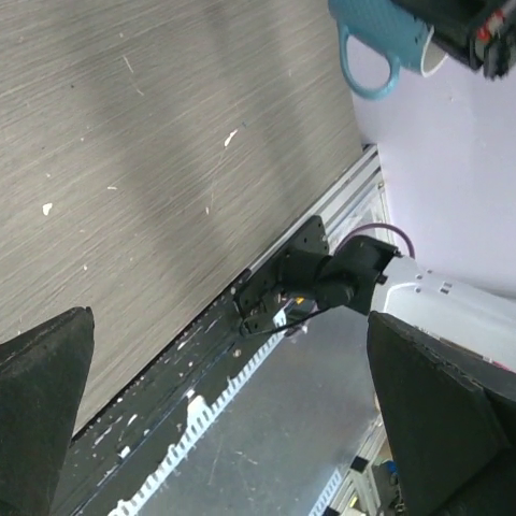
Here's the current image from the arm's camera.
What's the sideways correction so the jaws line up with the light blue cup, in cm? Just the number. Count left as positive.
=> -11.5
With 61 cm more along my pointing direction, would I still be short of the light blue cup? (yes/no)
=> no
